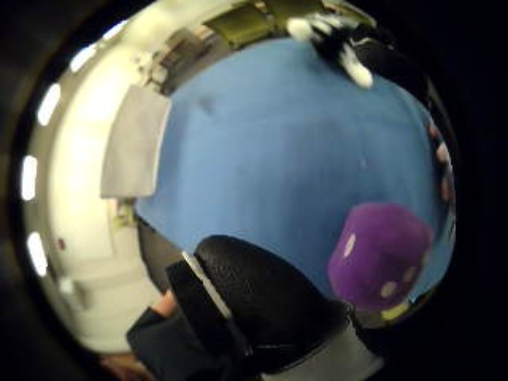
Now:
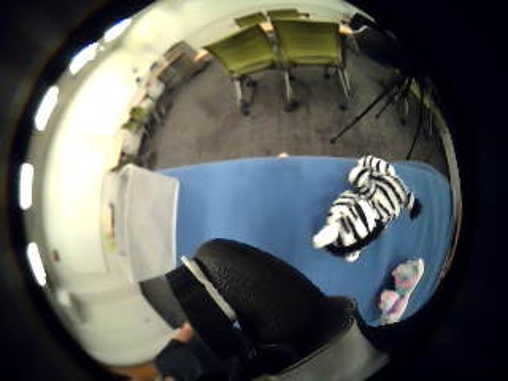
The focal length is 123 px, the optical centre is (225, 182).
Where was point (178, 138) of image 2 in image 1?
hidden
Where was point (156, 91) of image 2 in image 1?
[159, 76]
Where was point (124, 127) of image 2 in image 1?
hidden
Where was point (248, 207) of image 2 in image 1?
[237, 84]
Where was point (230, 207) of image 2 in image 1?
[220, 92]
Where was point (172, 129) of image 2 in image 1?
hidden
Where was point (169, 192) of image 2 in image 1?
[161, 108]
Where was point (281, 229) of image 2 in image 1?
[277, 86]
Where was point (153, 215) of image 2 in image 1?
[141, 124]
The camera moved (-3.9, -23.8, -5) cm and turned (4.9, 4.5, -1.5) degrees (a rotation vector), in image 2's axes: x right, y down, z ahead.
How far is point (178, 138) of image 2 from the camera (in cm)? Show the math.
In image 1: hidden, so can't triangulate
Depth ~ 171.1 cm
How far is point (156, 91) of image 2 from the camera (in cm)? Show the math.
In image 1: (159, 76)
Lens distortion: too large to triangulate
Depth ~ 248.8 cm
